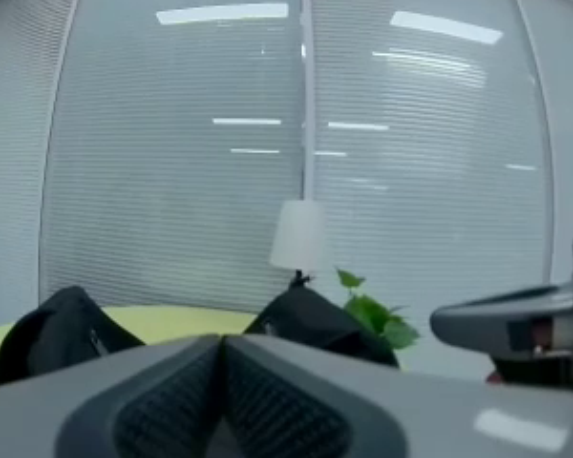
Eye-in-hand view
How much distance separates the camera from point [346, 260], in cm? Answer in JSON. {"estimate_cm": 104.9}
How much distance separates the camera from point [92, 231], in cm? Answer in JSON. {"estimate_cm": 95.9}
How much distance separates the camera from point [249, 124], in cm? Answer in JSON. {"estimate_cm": 100.5}
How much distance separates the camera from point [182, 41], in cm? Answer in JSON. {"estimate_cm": 97.2}
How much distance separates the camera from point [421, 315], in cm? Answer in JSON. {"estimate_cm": 107.6}
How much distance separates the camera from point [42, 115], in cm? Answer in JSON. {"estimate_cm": 91.7}
